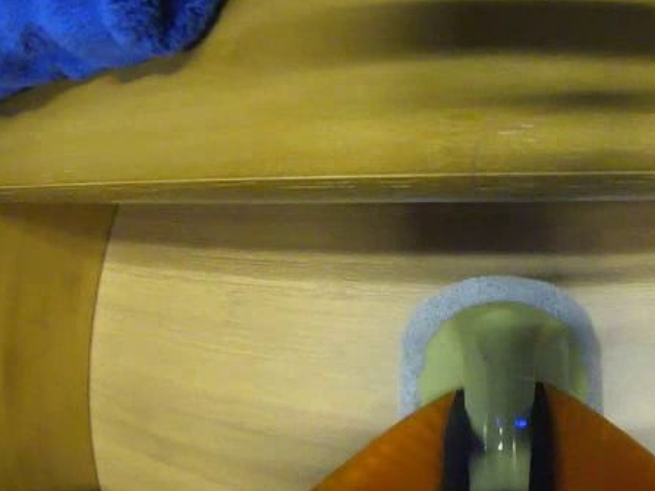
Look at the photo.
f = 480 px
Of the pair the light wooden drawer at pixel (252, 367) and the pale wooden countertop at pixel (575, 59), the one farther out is the light wooden drawer.
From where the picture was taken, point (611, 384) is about 159 millimeters away.
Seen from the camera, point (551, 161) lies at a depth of 83 millimeters.
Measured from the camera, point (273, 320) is 222 millimeters away.
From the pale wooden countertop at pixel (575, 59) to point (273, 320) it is 178 millimeters.
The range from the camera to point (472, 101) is 94 millimeters.
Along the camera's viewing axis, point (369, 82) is 105 millimeters out.
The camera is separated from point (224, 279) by 239 millimeters.
